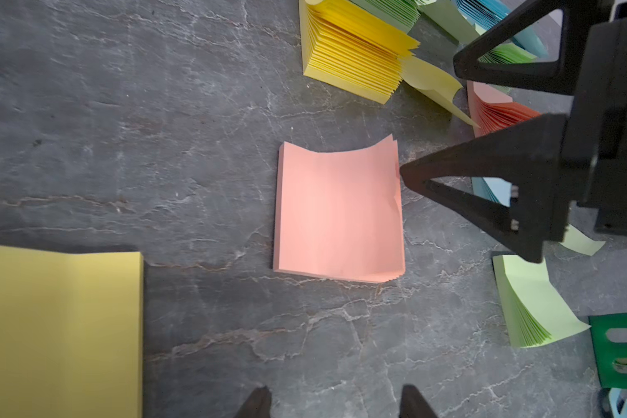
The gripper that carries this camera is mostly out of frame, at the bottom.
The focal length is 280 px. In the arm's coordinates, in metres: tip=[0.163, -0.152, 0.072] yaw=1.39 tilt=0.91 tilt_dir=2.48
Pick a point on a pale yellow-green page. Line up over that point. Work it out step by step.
Pale yellow-green page: at (35, 318)
Going straight down, the gripper lands at: (269, 380)
Error right in the image: about -0.092 m
Error up in the image: about 0.027 m
Image right, in the arm's axes = (cos(yaw), sin(yaw)) = (cos(1.39), sin(1.39)) = (0.180, 0.984)
Image up, in the arm's axes = (-sin(yaw), cos(yaw)) = (-0.984, 0.180)
Move = error right * image right + error up * image up = -0.092 * (0.180, 0.984) + 0.027 * (-0.984, 0.180) = (-0.043, -0.086) m
New position = tip + move = (0.163, -0.152) + (-0.043, -0.086) = (0.120, -0.238) m
Distance to move = sqrt((-0.043)^2 + (-0.086)^2) = 0.096 m
Lined up before moving (within 0.02 m)? 0.096 >= 0.02, so no
